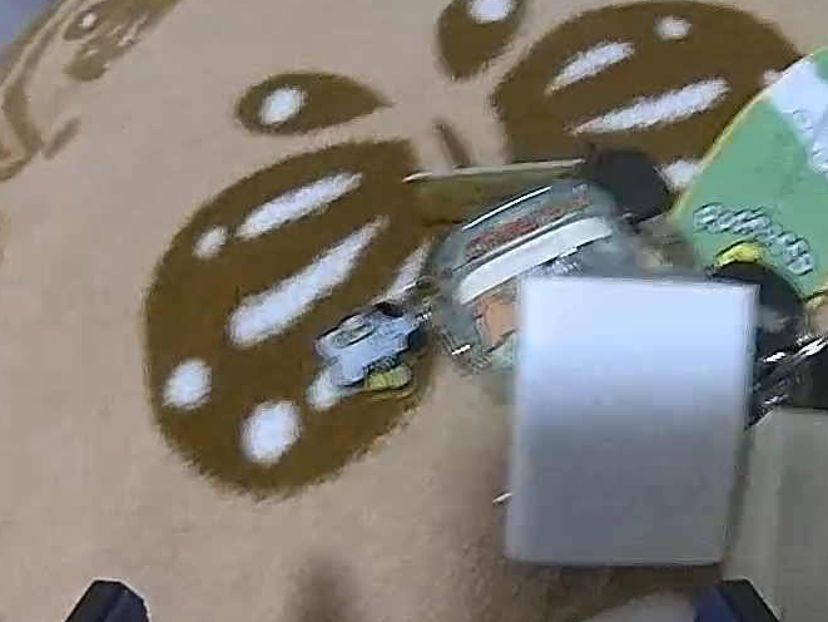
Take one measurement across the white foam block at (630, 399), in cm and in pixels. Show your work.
True span ≈ 6.2 cm
Endpoints: (622, 564), (637, 279)
Apparent span = √((637 − 622)² + (564 − 279)²) = 285 px
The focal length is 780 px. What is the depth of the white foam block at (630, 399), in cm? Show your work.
Distance from the camera = focal length × true span ÷ apparent span = 780 × 6.2 ÷ 285 = 17.0 cm
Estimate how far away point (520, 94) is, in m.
0.26
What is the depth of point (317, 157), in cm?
26.8
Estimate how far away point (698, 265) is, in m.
0.21
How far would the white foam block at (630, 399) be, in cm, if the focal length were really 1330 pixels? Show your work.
Distance from the camera = focal length × true span ÷ apparent span = 1330 × 6.2 ÷ 285 = 28.9 cm
